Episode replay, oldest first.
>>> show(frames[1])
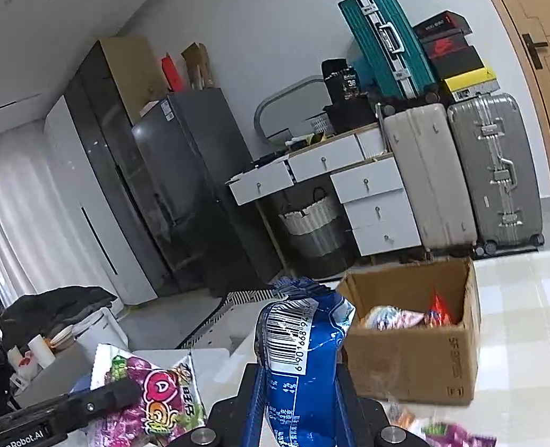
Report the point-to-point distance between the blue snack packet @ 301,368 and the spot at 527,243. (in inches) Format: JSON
{"answer_in": 71.0}
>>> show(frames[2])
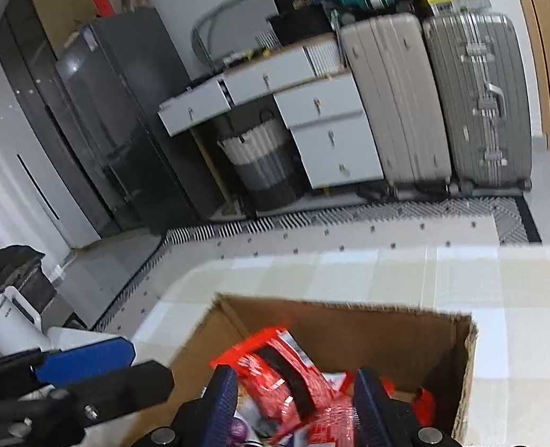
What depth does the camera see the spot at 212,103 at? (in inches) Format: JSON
{"answer_in": 61.7}
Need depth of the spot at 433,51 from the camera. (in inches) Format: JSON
{"answer_in": 42.1}
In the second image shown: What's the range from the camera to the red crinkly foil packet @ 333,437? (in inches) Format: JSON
{"answer_in": 6.5}
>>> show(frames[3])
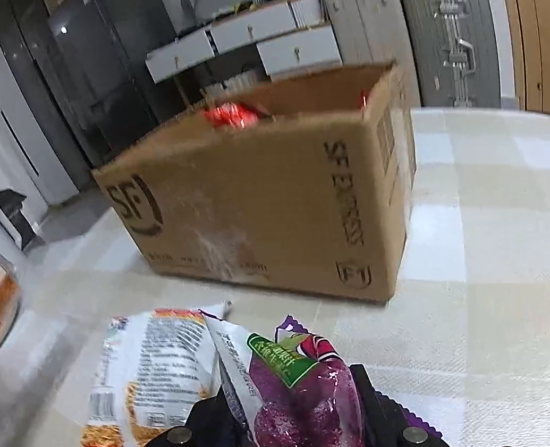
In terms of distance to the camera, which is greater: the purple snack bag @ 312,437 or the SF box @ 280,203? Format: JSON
{"answer": "SF box"}
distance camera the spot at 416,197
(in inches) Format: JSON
{"answer_in": 10.4}
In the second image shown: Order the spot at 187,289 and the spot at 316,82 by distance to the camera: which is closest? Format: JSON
{"answer": "spot at 187,289"}
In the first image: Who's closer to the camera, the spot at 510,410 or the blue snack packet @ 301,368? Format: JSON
{"answer": "blue snack packet @ 301,368"}
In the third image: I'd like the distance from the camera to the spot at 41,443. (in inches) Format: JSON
{"answer_in": 7.5}
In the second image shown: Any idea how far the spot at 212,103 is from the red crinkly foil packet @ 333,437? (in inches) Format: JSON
{"answer_in": 64.0}
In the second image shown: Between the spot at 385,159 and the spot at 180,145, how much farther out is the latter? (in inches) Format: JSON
{"answer_in": 18.9}
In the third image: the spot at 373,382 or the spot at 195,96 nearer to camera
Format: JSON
{"answer": "spot at 373,382"}
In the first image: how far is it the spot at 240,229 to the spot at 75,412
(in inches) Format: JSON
{"answer_in": 83.2}
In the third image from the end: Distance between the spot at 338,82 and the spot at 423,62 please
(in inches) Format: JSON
{"answer_in": 18.4}
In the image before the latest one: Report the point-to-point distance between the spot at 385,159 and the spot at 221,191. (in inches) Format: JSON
{"answer_in": 40.5}
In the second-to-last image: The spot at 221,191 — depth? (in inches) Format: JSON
{"answer_in": 80.4}
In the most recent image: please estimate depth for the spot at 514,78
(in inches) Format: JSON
{"answer_in": 57.2}
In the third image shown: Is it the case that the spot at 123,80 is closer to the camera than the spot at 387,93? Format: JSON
{"answer": false}
